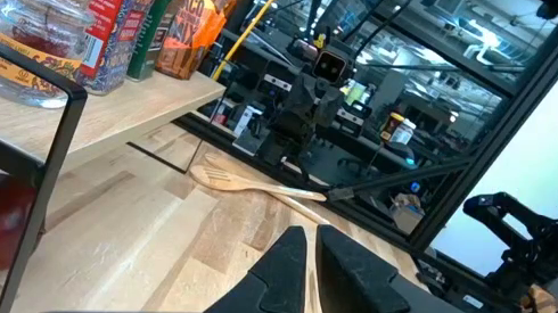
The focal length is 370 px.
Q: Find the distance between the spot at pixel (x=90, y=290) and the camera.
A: 29.1cm
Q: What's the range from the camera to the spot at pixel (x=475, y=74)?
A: 153.2cm
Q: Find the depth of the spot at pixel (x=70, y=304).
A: 27.0cm
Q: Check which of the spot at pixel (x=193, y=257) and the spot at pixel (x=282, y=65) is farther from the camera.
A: the spot at pixel (x=282, y=65)
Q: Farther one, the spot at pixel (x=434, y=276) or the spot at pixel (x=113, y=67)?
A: the spot at pixel (x=434, y=276)
